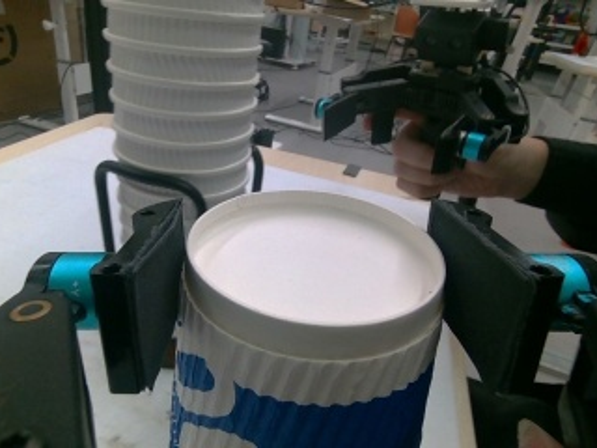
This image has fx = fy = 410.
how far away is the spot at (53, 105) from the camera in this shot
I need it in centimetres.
About 237 centimetres.
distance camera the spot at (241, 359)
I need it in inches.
About 3 inches.
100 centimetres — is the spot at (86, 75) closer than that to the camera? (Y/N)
N.
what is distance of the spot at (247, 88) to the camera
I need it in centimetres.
About 21 centimetres.
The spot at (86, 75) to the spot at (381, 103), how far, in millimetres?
About 2186 millimetres.
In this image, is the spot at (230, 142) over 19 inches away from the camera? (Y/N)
N.
